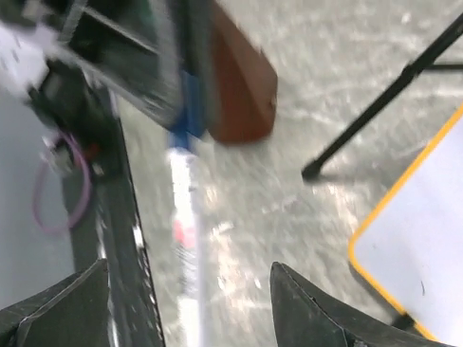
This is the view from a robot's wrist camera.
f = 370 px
Question: To move the whiteboard @ <425, 248> to the centre of the picture, should it be slid right or left?
[A] left
[B] right
Answer: [A]

Question: Of the two upright gridlines in a rule-of-thirds overlay, which one, left or right, is closer to the yellow strip @ <370, 280>?
[A] right
[B] left
Answer: [A]

Question: Would the part of the whiteboard @ <425, 248> be in the half of this photo touching the neighbouring image if the neighbour went on the left?
[A] no
[B] yes
Answer: [A]

Question: If you push the yellow strip @ <370, 280> toward the centre of the photo, on which side of it are you, left or right?
[A] left
[B] right
Answer: [B]

